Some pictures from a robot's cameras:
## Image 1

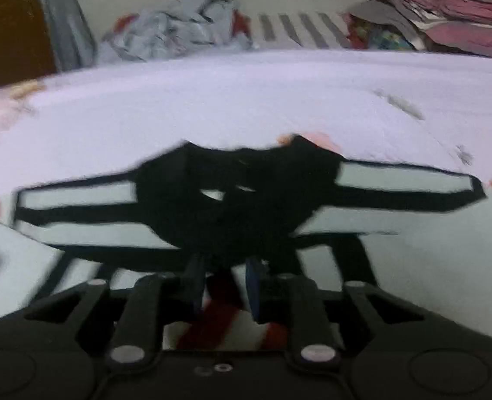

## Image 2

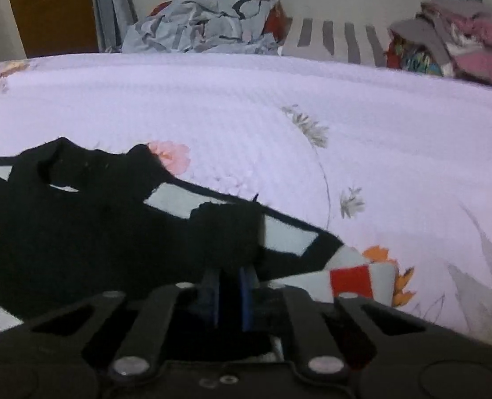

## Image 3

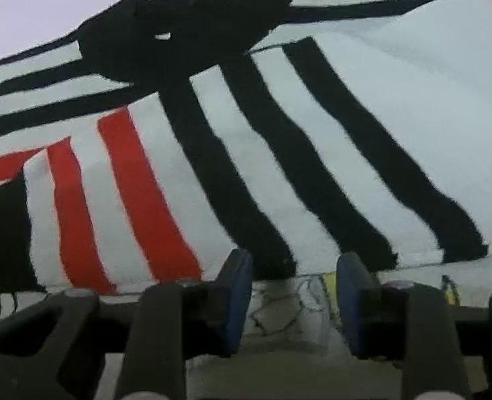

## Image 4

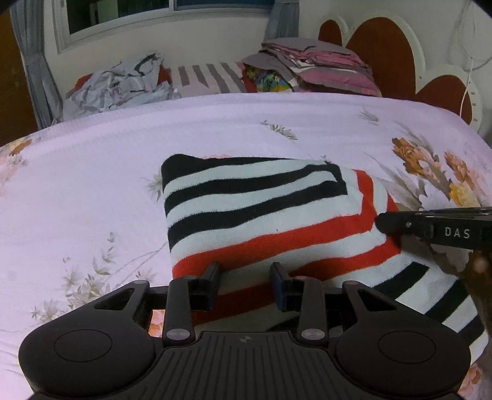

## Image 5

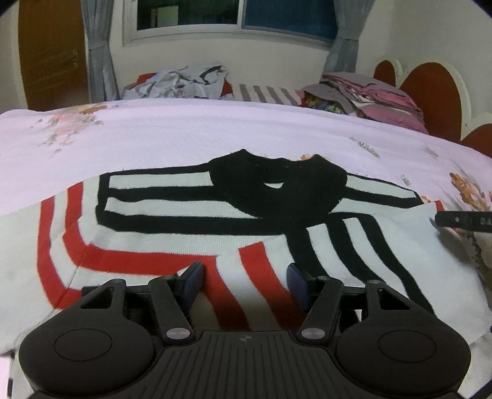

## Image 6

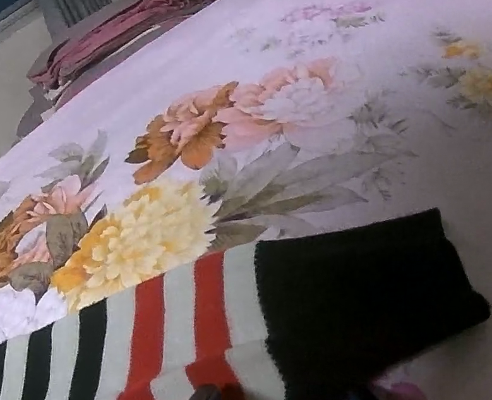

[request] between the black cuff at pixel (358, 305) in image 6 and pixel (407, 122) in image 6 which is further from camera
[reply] Pixel (407, 122) in image 6
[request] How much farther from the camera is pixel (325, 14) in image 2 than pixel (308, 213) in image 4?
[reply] 1278 mm
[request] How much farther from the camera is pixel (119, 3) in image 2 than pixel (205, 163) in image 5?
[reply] 1298 mm
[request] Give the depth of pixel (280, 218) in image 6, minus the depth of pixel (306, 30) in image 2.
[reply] -1104 mm
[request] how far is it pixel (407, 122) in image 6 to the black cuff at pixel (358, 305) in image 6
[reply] Approximately 126 mm
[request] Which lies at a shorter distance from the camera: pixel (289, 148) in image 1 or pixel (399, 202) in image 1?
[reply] Pixel (399, 202) in image 1
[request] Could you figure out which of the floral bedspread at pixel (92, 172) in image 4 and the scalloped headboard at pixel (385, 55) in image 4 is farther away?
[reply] The scalloped headboard
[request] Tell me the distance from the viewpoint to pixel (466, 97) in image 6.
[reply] Approximately 243 mm
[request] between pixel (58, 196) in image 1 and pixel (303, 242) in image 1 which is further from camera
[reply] Pixel (58, 196) in image 1
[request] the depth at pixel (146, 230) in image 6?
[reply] Approximately 270 mm
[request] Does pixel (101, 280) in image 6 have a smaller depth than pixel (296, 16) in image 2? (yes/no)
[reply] Yes
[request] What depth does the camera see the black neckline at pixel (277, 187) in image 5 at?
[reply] Approximately 235 mm
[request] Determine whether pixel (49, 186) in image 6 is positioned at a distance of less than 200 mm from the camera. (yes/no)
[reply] No
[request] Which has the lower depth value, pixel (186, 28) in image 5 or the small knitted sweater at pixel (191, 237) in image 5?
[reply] The small knitted sweater at pixel (191, 237) in image 5
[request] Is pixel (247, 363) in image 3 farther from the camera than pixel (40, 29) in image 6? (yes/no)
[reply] No
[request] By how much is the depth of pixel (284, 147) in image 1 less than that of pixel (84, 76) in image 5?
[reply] 1020 mm
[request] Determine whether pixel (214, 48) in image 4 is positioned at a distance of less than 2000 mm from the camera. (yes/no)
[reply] Yes
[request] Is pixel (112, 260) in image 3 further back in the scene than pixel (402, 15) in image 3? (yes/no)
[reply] No
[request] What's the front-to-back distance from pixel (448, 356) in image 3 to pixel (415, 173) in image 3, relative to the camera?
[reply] Approximately 150 mm
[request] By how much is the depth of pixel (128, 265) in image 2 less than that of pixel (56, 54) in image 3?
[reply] 167 mm
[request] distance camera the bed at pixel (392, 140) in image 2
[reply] Approximately 254 mm
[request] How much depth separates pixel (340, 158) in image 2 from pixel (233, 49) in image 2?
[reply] Approximately 835 mm
